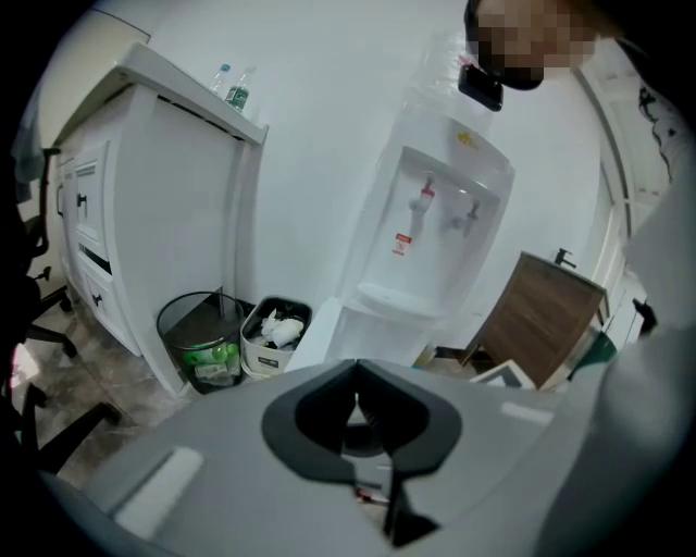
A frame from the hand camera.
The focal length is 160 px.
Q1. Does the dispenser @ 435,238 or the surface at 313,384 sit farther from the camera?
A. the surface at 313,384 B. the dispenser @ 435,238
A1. B

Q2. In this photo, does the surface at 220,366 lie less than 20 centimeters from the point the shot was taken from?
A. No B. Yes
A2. A

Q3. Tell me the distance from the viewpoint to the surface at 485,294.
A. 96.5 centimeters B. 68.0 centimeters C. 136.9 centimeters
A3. B

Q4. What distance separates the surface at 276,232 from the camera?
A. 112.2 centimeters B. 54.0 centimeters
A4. B

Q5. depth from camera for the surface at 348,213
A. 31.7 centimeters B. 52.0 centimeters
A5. B

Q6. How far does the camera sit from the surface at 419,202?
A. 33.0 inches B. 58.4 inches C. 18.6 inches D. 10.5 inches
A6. D

